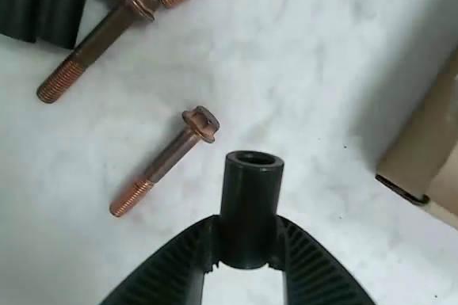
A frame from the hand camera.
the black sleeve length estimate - 40 millimeters
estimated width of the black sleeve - 18 millimeters
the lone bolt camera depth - 176 millimeters
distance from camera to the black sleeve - 110 millimeters
